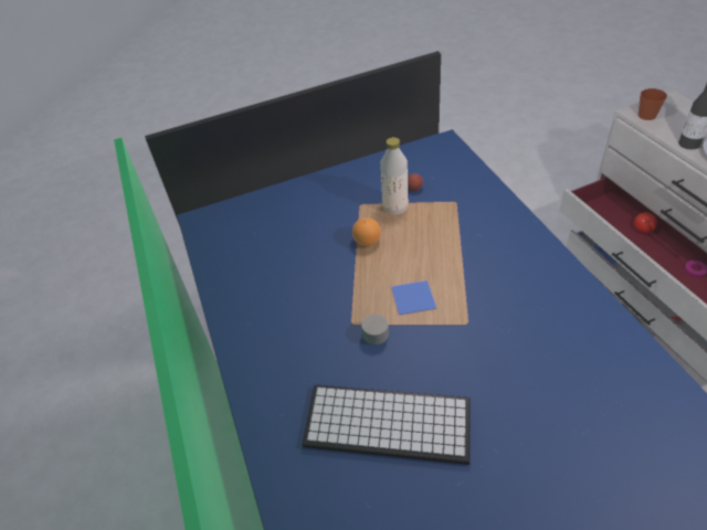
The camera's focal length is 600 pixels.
Question: Find the depth of the cylinder at (375, 329).
Answer: 124 cm

Question: which is nearer, the keyboard at (390, 424) or the bottle at (394, 179)
Answer: the keyboard

Question: Along the viewing direction, how far away is the tile at (413, 297)?
Answer: 133 cm

Question: Say the depth of the surface at (341, 379).
Answer: 120 cm

Question: Depth check: is the surface at (663, 457) in front of the surface at (351, 303) from the camera's point of view? True or false?
Answer: true

Question: Looking at this photo, what's the depth of the surface at (428, 452)?
Answer: 107 cm

